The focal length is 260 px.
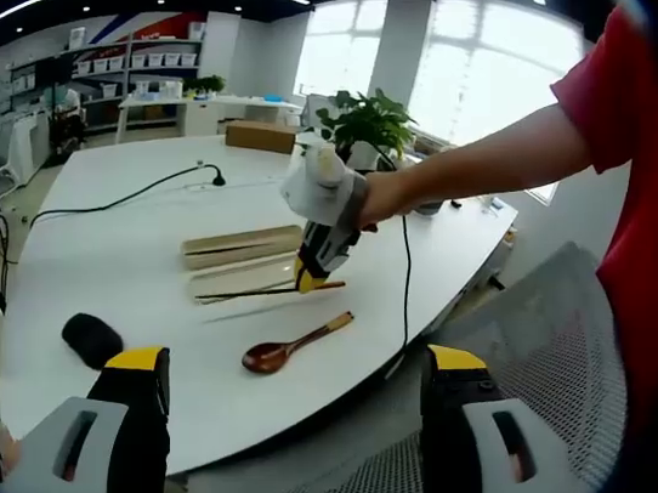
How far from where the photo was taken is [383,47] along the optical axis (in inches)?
100.82

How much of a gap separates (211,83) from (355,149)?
3.224m

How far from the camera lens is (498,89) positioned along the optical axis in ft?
5.847

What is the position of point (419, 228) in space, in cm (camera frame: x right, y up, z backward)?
(27.1, 5.0, -73.5)

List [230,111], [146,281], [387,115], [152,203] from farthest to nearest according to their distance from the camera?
[230,111] > [387,115] > [152,203] > [146,281]

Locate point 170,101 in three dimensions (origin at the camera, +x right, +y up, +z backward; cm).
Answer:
(-200.8, 186.2, -245.5)

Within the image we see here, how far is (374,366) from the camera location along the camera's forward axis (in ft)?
1.062

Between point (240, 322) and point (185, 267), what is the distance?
143mm

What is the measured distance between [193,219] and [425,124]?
9.252ft

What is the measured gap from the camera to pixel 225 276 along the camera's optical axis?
1.275ft

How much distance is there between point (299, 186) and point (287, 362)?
213mm

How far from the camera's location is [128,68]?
3.249m

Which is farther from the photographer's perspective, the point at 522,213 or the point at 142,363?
the point at 522,213

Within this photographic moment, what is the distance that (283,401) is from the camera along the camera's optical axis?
0.253 metres

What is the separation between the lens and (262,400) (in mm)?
248

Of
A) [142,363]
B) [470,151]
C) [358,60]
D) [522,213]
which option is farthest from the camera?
[358,60]

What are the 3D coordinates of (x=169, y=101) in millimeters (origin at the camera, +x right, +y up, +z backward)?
(-2025, 1863, -2449)

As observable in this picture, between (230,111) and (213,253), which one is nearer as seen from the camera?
(213,253)

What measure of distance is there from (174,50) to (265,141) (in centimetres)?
567.8

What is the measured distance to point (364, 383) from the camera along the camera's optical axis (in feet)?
1.016

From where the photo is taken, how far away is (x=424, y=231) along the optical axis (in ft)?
2.381

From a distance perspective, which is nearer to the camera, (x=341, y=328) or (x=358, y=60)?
(x=341, y=328)

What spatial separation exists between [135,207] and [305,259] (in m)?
0.445
